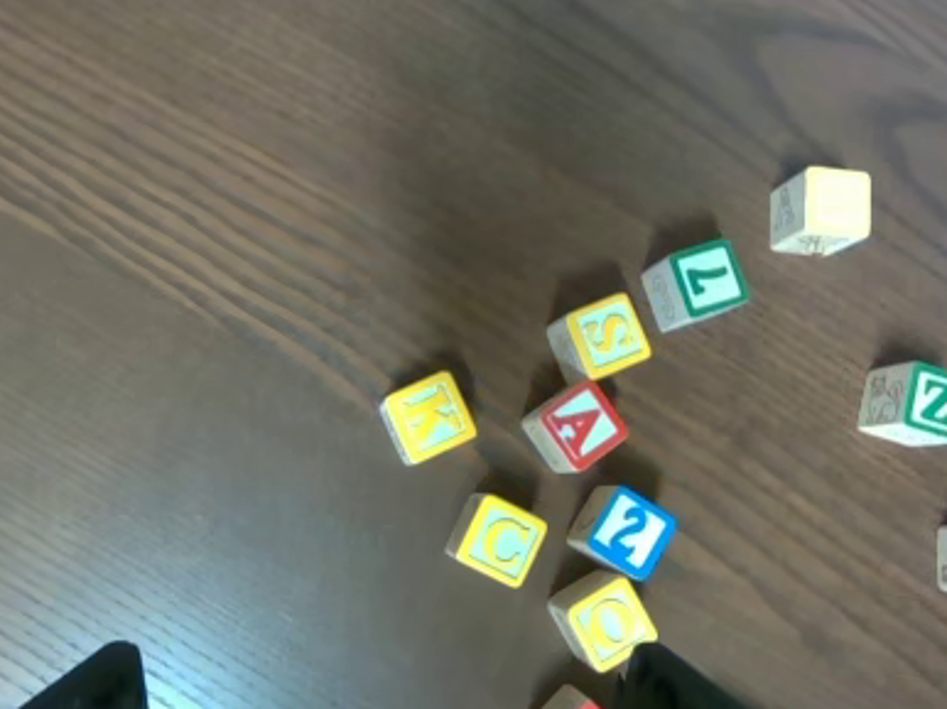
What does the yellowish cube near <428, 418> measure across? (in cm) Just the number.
3.2

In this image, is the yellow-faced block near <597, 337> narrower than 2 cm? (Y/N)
N

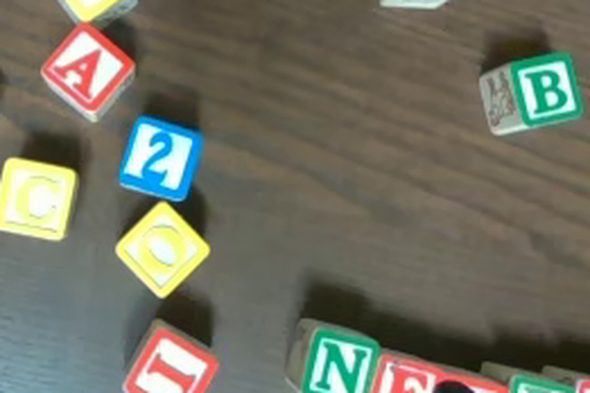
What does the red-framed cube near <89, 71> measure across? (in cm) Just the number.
3.2

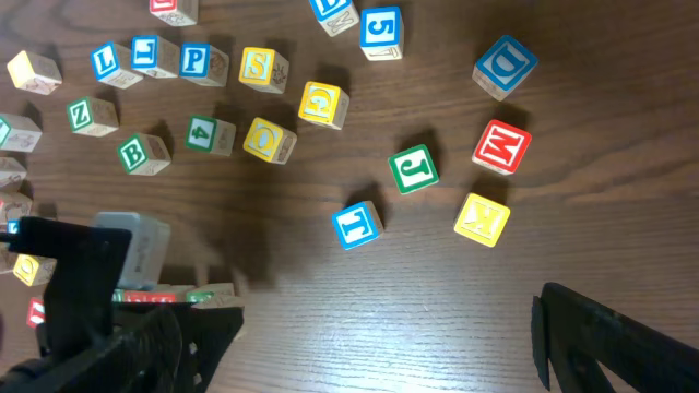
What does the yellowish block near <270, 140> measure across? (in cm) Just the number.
3.9

